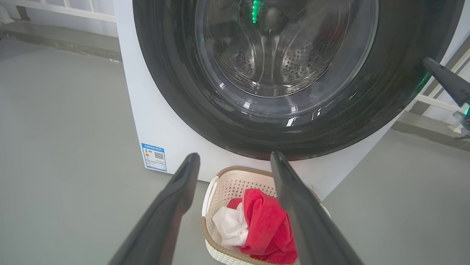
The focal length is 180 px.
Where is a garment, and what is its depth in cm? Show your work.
Position in the image: (229, 217)
Endpoints: (217, 229), (246, 221)
Size in the image = sqrt((246 - 217)**2 + (229 - 221)**2) = 30 px
True size ~ 7.7 cm
Distance from the camera = focal length * true size / size in the image = 180 * 7.7 / 30 = 46.2 cm
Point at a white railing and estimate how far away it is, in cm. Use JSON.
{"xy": [90, 14], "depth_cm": 95.8}
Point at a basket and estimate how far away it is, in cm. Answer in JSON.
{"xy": [237, 179], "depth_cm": 52.2}
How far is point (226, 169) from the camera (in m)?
0.485
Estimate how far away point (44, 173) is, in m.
0.483
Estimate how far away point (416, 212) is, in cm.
78.4
